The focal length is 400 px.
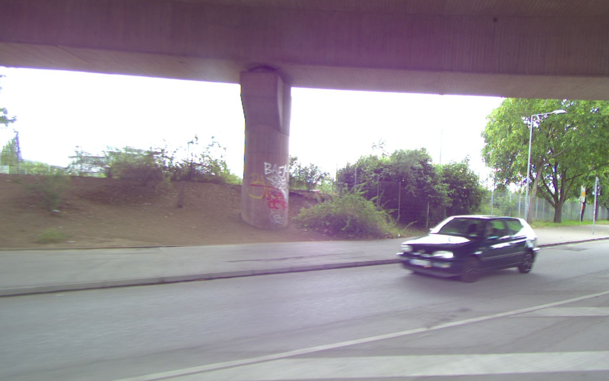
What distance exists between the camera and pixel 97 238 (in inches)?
492

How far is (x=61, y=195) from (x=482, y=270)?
1497 centimetres

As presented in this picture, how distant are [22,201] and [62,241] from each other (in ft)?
13.9

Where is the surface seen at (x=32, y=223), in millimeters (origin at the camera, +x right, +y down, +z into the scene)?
(-8692, 1036, 13187)

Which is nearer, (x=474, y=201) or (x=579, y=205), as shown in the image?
(x=474, y=201)

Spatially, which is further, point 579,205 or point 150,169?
point 579,205

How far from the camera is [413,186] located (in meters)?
21.9

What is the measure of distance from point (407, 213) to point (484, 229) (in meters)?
11.5

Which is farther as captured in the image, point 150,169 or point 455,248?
point 150,169

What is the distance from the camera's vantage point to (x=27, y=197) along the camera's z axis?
584 inches

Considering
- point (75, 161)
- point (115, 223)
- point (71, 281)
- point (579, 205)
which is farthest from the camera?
point (579, 205)

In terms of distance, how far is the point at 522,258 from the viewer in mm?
9802

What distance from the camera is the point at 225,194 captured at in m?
19.4

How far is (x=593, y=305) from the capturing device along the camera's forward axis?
6101 millimetres

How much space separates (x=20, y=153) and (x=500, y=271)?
20455 mm

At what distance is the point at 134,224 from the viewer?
45.9 ft

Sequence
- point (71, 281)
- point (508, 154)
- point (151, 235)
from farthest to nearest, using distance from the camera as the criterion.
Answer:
point (508, 154) > point (151, 235) > point (71, 281)

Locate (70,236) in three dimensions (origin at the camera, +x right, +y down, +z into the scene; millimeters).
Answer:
(-7107, 1376, 12484)

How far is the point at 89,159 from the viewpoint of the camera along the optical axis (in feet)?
66.0

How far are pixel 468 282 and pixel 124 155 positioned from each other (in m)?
18.1

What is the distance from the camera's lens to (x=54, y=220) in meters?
13.6

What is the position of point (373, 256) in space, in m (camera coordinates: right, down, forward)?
(1.98, 1.81, 11.24)

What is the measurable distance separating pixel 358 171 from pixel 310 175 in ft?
11.2
